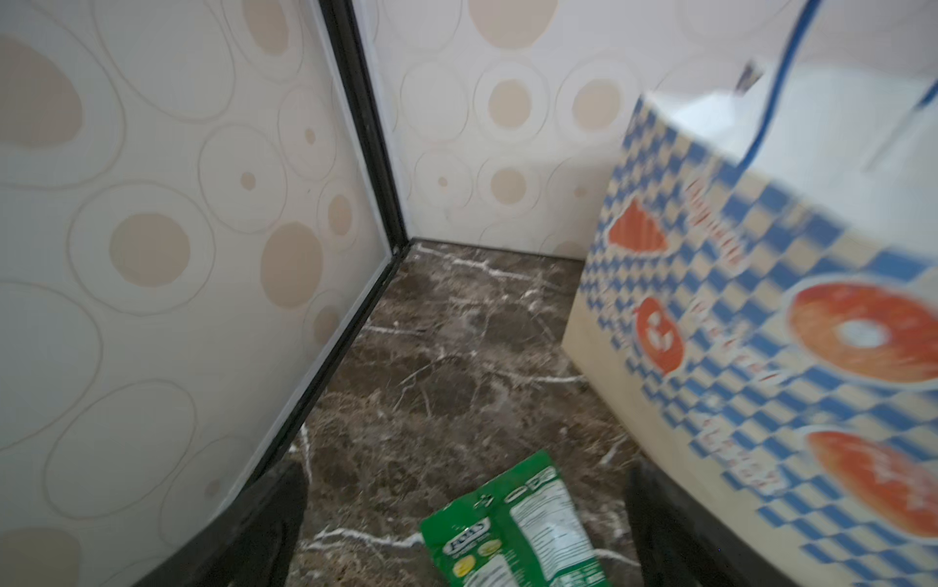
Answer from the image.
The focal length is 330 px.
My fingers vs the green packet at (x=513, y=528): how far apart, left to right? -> 1.5 in right
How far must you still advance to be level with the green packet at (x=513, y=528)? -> roughly 3.8 in
